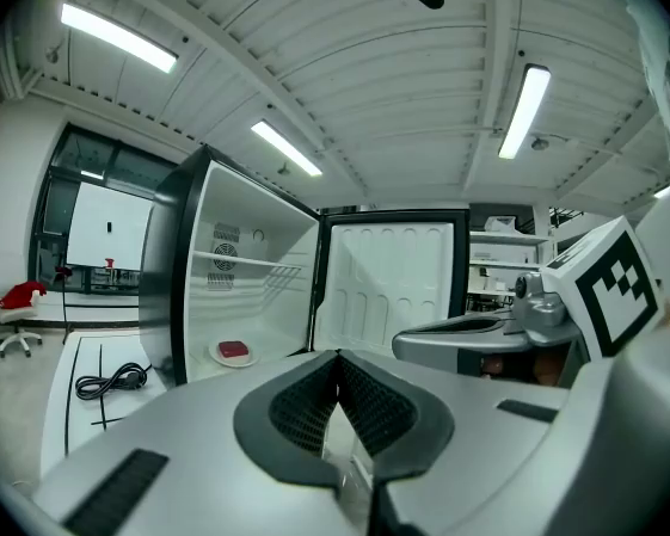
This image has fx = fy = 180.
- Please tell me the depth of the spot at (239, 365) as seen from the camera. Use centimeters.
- around 36.3cm
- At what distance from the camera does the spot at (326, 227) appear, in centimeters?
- around 55.5cm
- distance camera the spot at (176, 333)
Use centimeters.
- around 22.3cm
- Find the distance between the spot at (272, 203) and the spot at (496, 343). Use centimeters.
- around 47.0cm
